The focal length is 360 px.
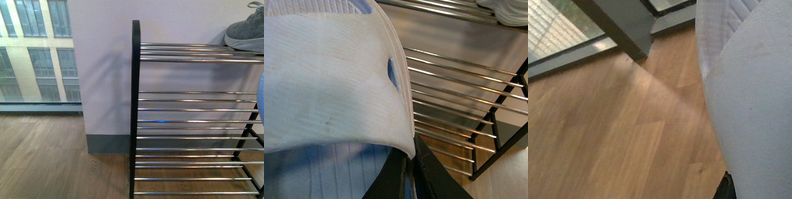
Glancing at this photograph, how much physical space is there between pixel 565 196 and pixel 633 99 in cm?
34.7

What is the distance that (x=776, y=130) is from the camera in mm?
69

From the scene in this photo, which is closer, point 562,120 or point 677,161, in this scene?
point 677,161

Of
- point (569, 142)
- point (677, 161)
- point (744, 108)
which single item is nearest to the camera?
point (744, 108)

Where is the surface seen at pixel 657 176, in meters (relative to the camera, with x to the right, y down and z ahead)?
(-0.005, 0.188, 0.889)

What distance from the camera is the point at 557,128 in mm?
1361

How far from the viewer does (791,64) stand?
6.9 cm

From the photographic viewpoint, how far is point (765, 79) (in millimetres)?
72

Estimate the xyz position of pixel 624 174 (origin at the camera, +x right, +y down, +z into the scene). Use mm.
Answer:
(-91, 199, 975)

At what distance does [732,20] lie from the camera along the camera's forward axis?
10.1cm

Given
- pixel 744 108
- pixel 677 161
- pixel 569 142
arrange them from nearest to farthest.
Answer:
pixel 744 108, pixel 677 161, pixel 569 142

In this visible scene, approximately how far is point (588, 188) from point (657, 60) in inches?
17.83

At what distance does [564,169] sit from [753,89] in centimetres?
116.1

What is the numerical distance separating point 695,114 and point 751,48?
862 millimetres

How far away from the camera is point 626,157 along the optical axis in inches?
39.89

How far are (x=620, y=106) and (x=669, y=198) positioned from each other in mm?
439

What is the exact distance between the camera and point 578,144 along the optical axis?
1209mm

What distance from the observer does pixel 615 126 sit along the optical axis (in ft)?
3.71

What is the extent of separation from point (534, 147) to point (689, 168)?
0.76 metres

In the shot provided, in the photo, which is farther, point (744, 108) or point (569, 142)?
point (569, 142)

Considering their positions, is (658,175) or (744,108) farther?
(658,175)

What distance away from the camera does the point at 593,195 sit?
3.299 ft

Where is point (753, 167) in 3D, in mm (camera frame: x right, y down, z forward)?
(19, 14, 72)
